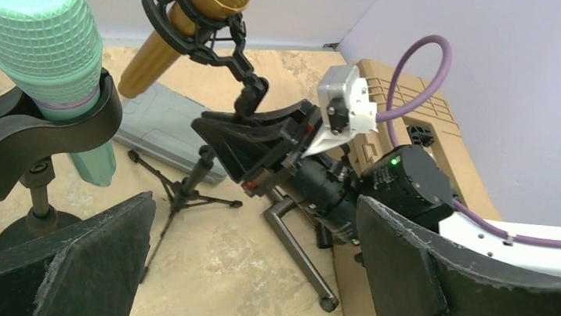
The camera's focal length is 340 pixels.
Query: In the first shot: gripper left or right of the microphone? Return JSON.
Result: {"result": "right"}
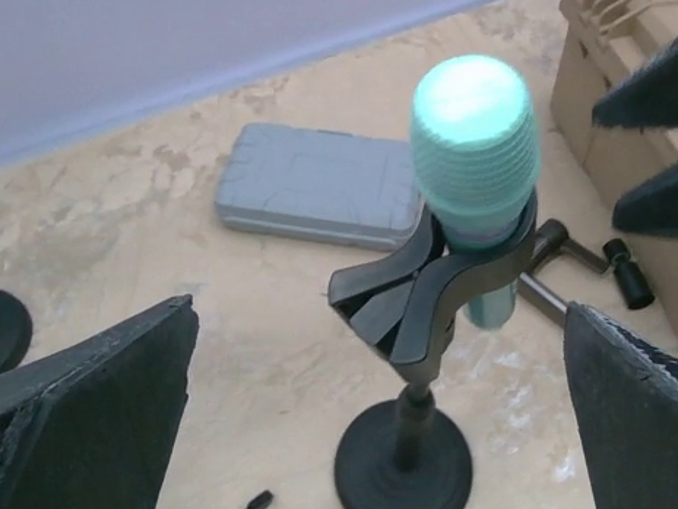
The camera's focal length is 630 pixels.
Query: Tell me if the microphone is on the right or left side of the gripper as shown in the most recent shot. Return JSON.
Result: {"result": "right"}
